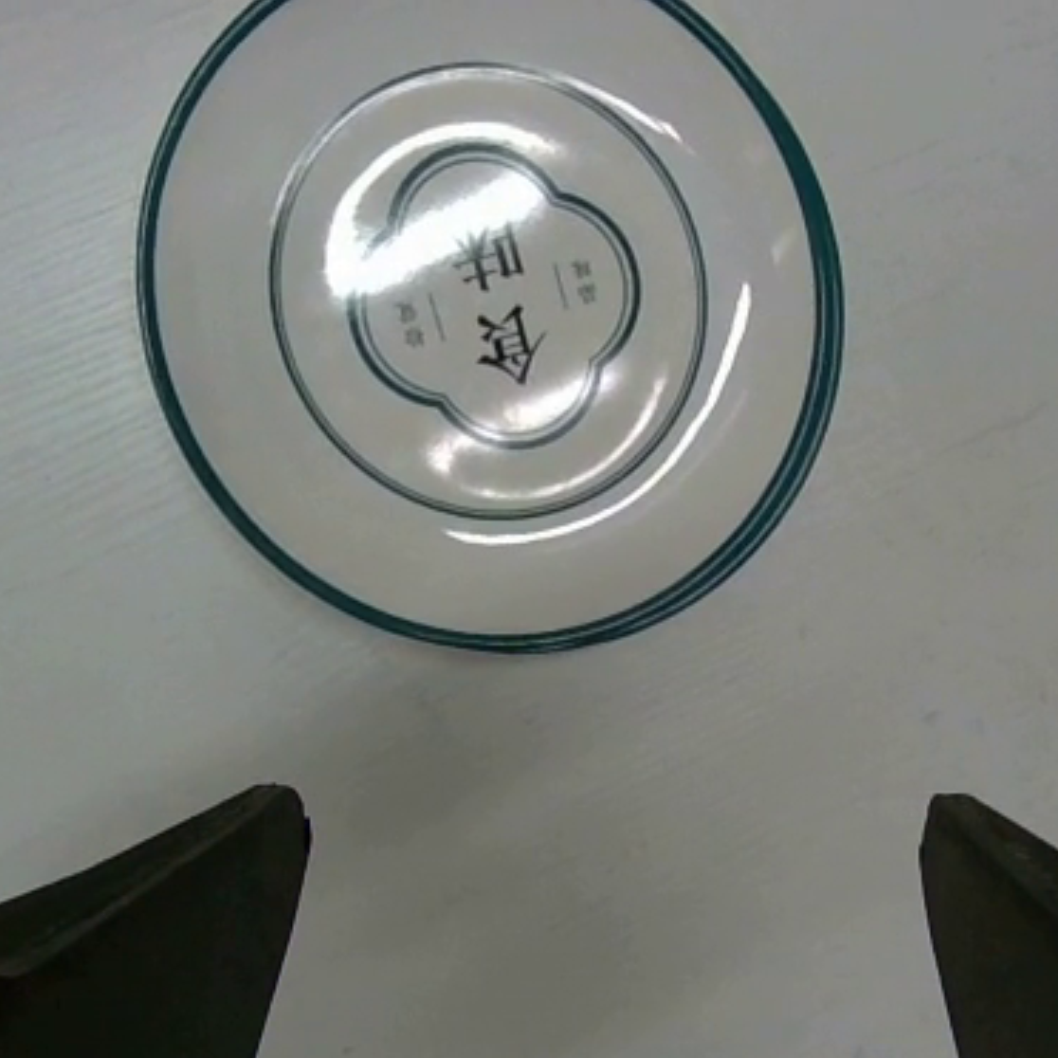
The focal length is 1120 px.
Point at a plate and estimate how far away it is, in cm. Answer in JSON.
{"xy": [493, 297], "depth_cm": 31.1}
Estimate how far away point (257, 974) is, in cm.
13.6
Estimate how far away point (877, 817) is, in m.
0.371
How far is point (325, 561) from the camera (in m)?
0.314
